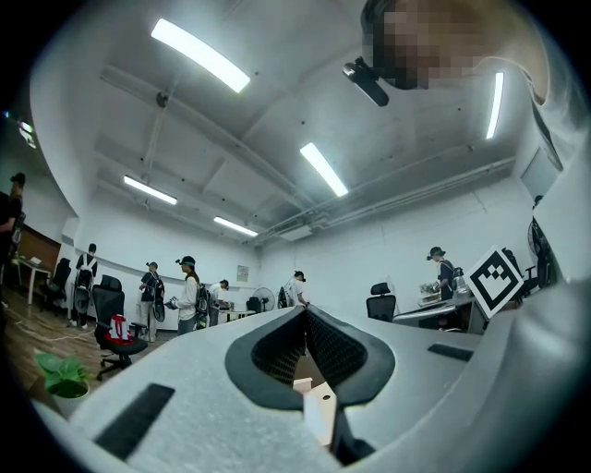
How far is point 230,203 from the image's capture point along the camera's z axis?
3486 millimetres

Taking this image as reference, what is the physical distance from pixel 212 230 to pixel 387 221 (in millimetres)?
4822

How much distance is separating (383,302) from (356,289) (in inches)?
44.31

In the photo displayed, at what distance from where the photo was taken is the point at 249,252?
16.285 feet

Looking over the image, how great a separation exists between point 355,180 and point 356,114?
158.9 cm

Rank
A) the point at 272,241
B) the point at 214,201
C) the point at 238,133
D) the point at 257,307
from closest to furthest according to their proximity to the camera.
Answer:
the point at 238,133 → the point at 214,201 → the point at 257,307 → the point at 272,241

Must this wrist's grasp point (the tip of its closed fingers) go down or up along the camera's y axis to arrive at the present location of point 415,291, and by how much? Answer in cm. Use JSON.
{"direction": "down", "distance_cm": 103.7}

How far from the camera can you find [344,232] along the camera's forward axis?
3.552 m

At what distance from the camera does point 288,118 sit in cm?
189.0

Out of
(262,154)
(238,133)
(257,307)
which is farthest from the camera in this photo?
(257,307)

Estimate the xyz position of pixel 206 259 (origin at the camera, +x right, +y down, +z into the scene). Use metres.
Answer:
(-2.812, 0.660, 3.726)

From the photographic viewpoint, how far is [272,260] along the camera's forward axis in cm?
474.6

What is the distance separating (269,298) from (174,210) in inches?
146.91

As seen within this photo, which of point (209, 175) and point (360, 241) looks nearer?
point (209, 175)

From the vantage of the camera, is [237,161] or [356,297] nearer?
[237,161]

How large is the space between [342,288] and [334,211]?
6.813 feet

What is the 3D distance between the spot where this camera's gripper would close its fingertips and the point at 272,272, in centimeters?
468.3

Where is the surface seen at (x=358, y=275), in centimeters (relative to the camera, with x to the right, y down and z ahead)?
(135.2, 88.9, 302.7)

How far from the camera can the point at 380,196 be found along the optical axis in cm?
325.7

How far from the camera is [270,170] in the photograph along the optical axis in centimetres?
272.6

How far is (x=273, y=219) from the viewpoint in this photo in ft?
14.017

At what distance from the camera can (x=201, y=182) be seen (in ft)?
8.895

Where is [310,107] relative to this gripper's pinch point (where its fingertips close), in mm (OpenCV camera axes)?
(161, -2109, 1632)

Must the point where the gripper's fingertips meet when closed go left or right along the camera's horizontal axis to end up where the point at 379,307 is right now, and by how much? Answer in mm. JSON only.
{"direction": "right", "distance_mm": 1222}

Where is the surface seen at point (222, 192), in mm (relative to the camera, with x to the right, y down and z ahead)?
(-1911, -1097, 3092)

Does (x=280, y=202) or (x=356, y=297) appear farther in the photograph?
(x=280, y=202)

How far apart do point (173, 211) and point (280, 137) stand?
10.805ft
